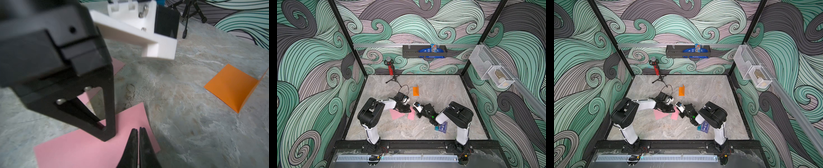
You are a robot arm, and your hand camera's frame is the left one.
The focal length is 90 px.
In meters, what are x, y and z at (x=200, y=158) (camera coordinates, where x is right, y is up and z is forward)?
(0.073, -0.082, 0.109)

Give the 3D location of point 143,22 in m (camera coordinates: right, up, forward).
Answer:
(0.007, 0.056, 0.095)

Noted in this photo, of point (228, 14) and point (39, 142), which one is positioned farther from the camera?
point (228, 14)

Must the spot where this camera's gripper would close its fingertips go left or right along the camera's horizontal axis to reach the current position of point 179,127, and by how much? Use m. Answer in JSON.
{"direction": "right", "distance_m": 0.057}

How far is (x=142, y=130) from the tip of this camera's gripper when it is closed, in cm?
2.0

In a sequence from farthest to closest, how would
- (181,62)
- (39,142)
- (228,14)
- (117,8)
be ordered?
(228,14), (181,62), (39,142), (117,8)

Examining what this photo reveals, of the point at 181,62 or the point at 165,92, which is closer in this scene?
the point at 165,92

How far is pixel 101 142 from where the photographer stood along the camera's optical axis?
0.110 metres

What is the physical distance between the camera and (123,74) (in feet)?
0.589

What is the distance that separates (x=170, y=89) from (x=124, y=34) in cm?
12.0

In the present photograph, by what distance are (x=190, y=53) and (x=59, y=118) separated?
0.896ft

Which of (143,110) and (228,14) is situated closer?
(143,110)

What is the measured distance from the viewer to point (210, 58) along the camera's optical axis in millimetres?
234

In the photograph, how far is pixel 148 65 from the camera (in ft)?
0.652

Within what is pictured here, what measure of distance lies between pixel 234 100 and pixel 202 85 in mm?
52

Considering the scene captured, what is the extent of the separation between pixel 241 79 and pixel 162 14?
22.5 cm

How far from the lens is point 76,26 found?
0.045 metres

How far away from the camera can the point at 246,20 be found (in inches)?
12.50

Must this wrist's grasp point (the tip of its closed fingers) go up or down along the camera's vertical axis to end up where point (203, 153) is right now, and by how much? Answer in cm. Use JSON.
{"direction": "down", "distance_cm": 2.8}

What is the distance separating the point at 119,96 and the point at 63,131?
8.0 centimetres

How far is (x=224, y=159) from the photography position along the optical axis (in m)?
0.110

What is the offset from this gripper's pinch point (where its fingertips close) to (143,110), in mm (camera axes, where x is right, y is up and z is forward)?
(9, 14, 40)

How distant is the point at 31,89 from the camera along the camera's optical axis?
64 millimetres

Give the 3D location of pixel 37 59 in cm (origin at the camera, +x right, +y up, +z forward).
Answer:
(-4.5, 1.0, 4.3)

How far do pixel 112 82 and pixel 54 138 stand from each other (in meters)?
0.102

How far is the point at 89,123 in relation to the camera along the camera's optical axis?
3.63 inches

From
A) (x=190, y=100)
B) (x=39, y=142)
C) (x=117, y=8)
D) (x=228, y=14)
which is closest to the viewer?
(x=117, y=8)
